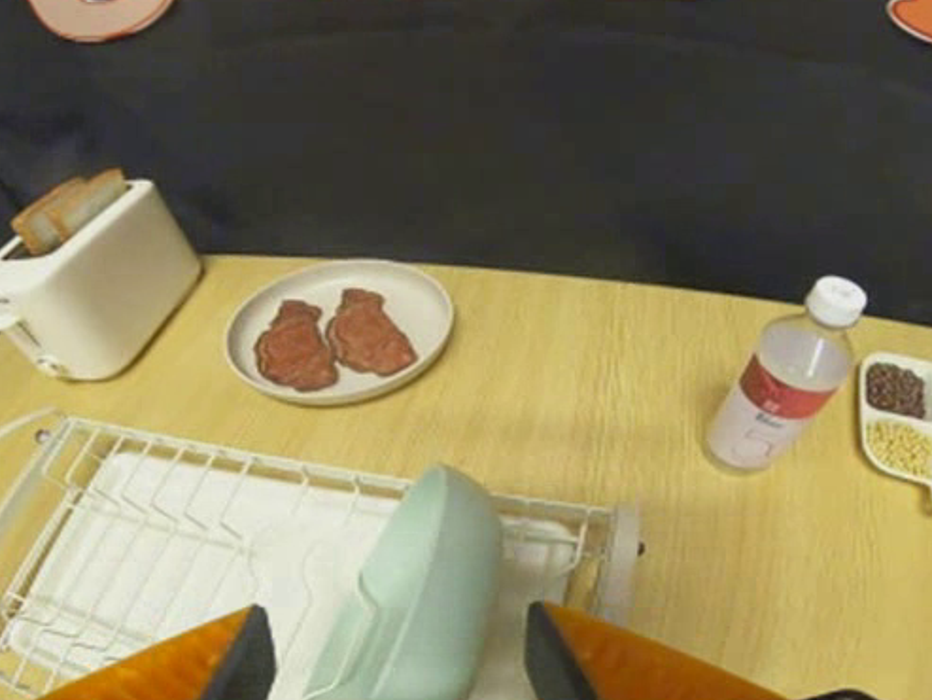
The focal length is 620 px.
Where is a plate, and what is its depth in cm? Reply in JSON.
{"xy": [416, 297], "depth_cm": 53.6}
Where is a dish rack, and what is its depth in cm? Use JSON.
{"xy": [157, 528], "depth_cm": 42.9}
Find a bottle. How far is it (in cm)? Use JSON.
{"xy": [794, 367], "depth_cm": 28.7}
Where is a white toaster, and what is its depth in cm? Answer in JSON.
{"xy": [82, 301], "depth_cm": 48.7}
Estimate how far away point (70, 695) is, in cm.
9.8
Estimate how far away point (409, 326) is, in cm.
52.0
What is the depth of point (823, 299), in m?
0.26
